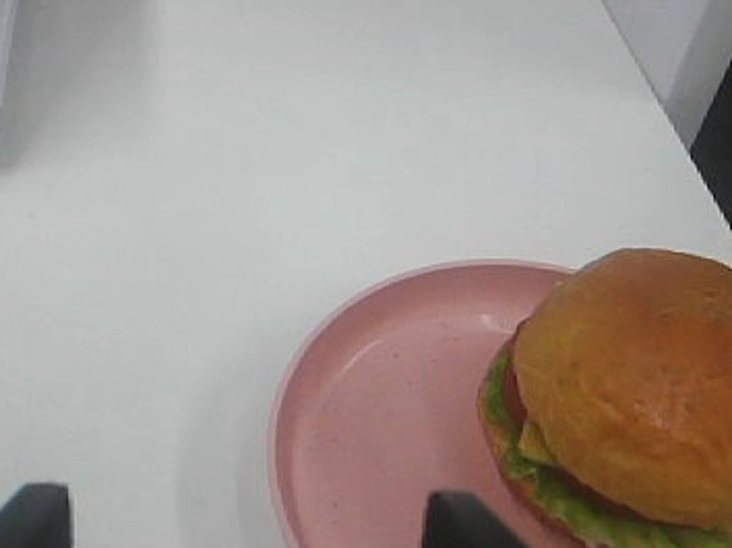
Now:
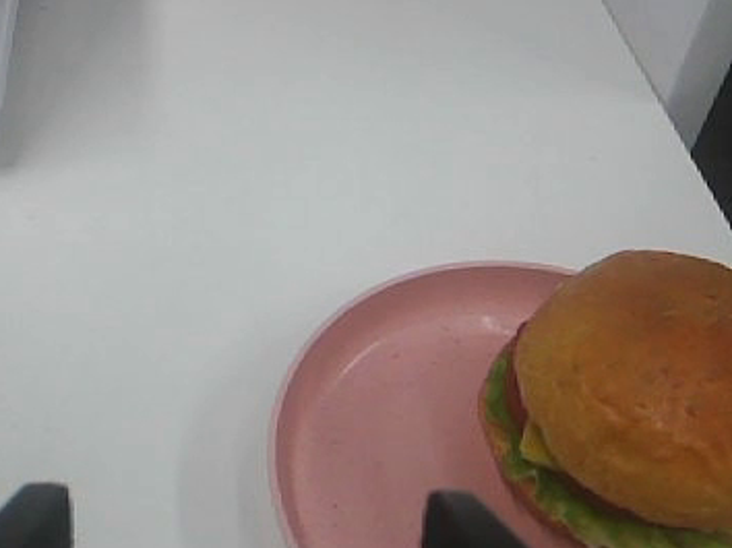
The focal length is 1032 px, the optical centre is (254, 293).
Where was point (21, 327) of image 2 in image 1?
[21, 326]
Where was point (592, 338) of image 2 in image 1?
[591, 335]
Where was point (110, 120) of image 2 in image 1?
[110, 119]
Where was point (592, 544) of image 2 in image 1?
[591, 542]
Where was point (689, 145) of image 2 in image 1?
[688, 145]
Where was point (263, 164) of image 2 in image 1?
[263, 163]
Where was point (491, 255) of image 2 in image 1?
[490, 254]
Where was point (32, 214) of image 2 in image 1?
[31, 212]
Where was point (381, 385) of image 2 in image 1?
[380, 383]
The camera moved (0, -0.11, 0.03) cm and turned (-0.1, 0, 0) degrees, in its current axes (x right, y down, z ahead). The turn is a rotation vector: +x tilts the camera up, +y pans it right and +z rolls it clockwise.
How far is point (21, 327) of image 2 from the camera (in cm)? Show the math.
Same point in image 1: (21, 326)
Lens distortion: small
Without the rotation = (21, 326) rotated by (0.1, 0, 0) degrees = (21, 324)
Parallax in y = 324 - 327 = -3 px, too small to triangulate
Depth: about 45.6 cm
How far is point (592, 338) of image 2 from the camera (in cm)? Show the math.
Same point in image 1: (591, 335)
Lens distortion: small
Without the rotation = (591, 335) rotated by (0.1, 0, 0) degrees = (591, 333)
Parallax in y = 333 - 338 = -5 px, too small to triangulate
Depth: about 34.9 cm
